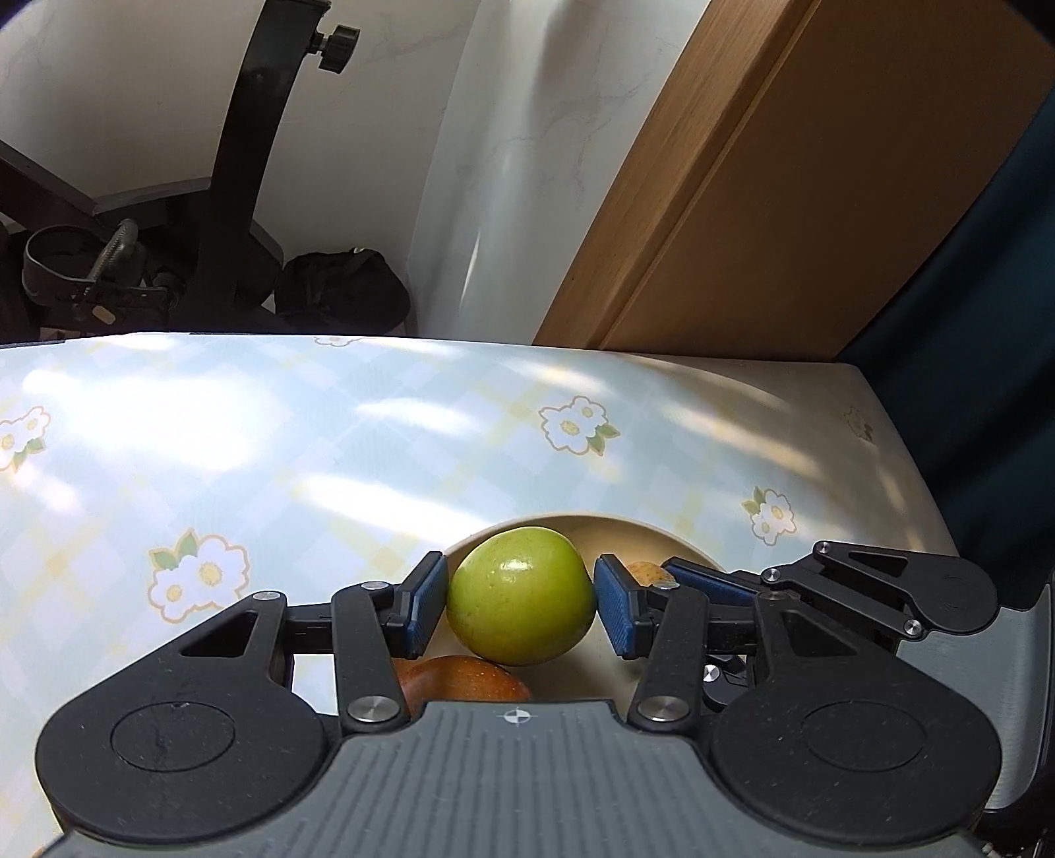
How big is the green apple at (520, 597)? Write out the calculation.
Physical size ≈ 4.5 cm
Endpoints: (454, 631), (584, 566)
Apparent size = √((584 - 454)² + (631 - 566)²) = 145 px
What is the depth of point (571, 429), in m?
0.26
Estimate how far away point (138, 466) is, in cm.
17.1
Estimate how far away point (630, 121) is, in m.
0.27
